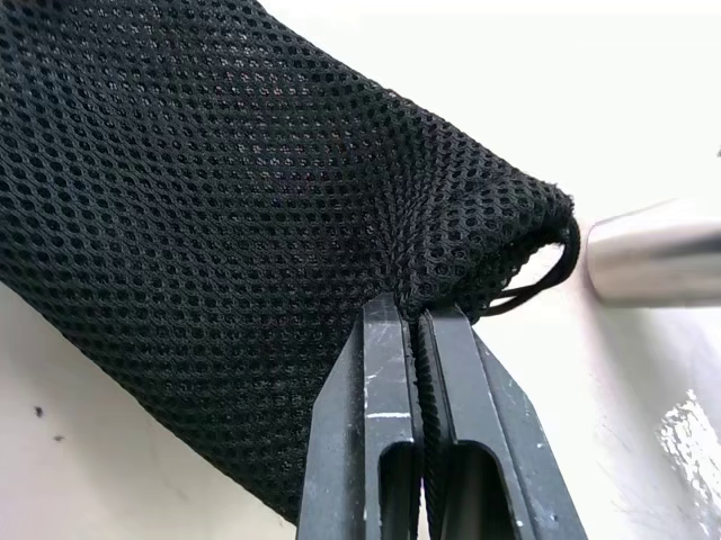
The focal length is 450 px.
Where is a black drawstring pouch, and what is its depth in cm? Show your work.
Pixel: (214, 190)
Edge pixels: (110, 376), (340, 64)
Apparent size = sqrt((340 - 110)^2 + (376 - 64)^2) = 388 px
Actual size: about 9.6 cm
Distance = focal length * actual size / apparent size = 450 * 9.6 / 388 = 11.1 cm
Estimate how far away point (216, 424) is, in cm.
9.3
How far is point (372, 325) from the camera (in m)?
0.07
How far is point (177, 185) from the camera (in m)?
0.11
